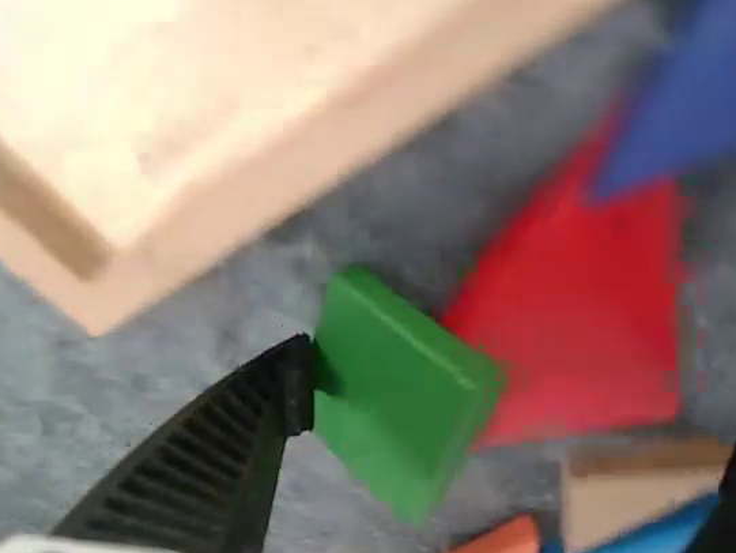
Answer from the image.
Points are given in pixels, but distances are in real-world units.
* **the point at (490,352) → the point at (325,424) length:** 0.038 metres
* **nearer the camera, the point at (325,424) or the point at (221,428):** the point at (221,428)
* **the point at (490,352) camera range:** 0.111 metres
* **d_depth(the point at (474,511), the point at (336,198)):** 0.046 metres
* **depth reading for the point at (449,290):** 0.117 metres
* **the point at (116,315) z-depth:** 0.115 metres
